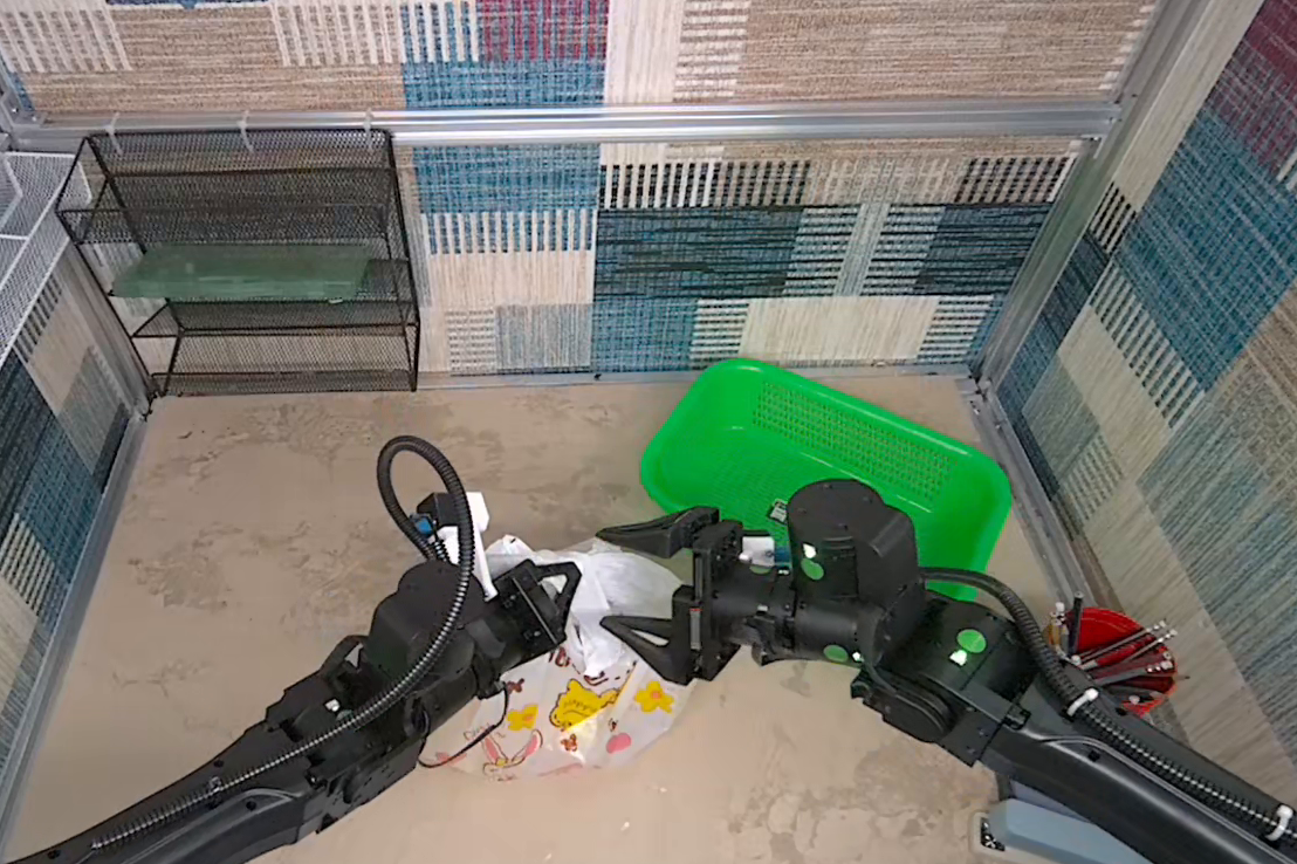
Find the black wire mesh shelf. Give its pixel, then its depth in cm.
(246, 259), 109.1 cm
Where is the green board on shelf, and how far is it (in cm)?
(204, 272), 100.1 cm
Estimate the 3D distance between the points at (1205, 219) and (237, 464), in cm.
111.6
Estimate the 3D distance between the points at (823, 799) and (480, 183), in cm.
76.5
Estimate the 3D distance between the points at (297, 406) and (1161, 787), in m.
1.018
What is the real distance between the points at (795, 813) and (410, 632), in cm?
51.6
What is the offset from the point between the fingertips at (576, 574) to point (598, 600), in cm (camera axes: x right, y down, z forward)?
1.8, 2.0, -1.0
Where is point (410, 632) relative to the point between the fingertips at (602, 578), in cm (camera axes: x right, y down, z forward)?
-12.8, 1.6, -13.7
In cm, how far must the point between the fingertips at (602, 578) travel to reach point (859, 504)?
21.7
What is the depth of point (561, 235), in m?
1.108
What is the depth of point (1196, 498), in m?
0.896
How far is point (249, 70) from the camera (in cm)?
92.1
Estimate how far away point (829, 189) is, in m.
1.061
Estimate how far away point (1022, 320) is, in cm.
119.0
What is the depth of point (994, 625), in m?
0.522
